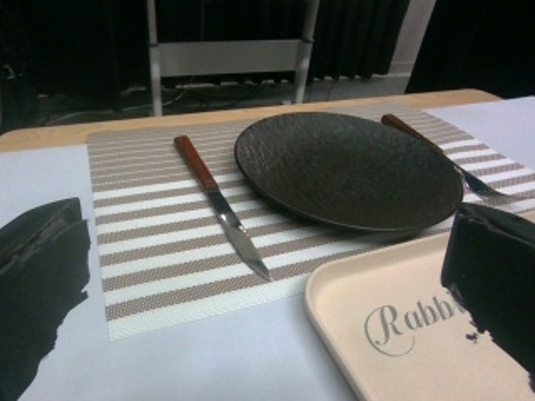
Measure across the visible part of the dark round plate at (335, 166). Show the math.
Real span ≈ 20.3 cm
Opposite edges: (235, 143), (461, 200)
Span in the image = √((461 − 235)² + (200 − 143)²) = 233 px
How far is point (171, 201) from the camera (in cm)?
31.4
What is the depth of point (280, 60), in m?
1.813
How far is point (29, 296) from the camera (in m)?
0.068
